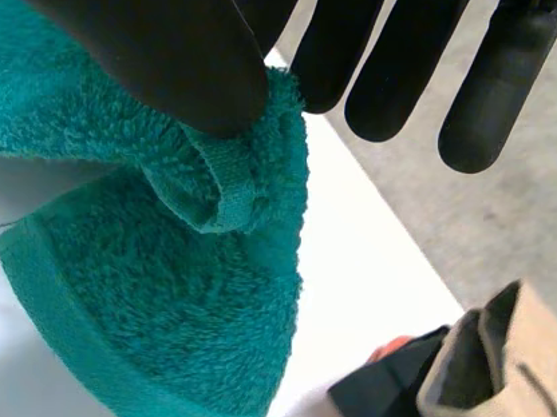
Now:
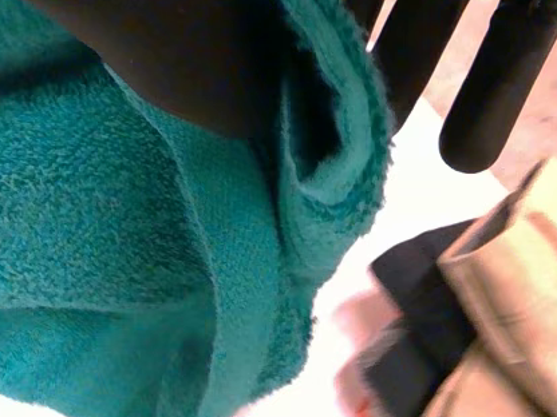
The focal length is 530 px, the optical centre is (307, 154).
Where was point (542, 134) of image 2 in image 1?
[486, 231]
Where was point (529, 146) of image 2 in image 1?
[472, 241]
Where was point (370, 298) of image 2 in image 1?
[317, 405]
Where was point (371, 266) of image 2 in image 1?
[332, 389]
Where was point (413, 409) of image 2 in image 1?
out of view
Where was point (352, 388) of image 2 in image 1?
out of view
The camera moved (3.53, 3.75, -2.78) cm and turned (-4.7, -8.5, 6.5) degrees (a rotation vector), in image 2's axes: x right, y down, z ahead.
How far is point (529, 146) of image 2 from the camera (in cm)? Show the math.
Same point in image 1: (472, 241)
Lens distortion: small
Corrected for the turn = (472, 241) rotated by (4.7, 8.5, -6.5) degrees = (568, 176)
Shift in x = 568 - 529 = 39 px
Pixels from centre = 568 - 307 = 261 px
Depth = (focal length · move right - pixels from centre · move ahead) / shift = (530 · 3.53 - 261 · (-2.78)) / 39 = (1870.9 - (-725.58)) / 39 = 2596.48 / 39 = 66.6 cm
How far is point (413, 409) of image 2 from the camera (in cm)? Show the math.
Same point in image 1: out of view, so can't triangulate
Depth ≈ 30.4 cm
